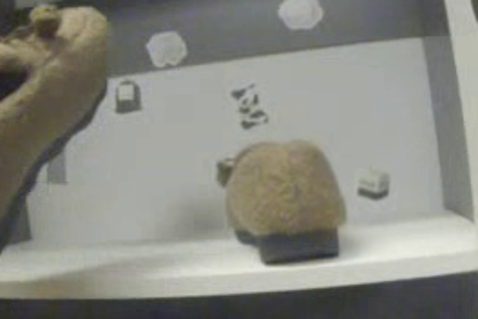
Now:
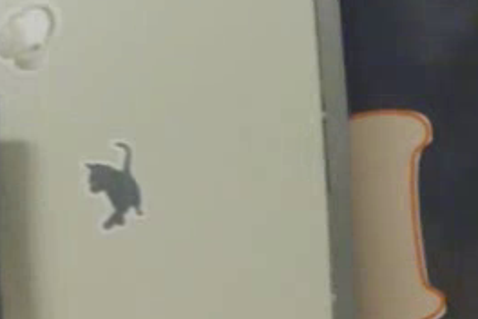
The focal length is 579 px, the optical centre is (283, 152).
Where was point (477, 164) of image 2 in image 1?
out of view
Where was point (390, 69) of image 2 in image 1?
out of view
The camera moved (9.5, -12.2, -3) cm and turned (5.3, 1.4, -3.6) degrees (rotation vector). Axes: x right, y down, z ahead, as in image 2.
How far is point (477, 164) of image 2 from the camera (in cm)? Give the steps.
Match in image 1: out of view, so can't triangulate
Estimated depth ≈ 71.1 cm
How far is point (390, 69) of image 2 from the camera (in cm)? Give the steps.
Match in image 1: out of view, so can't triangulate
Estimated depth ≈ 72.2 cm
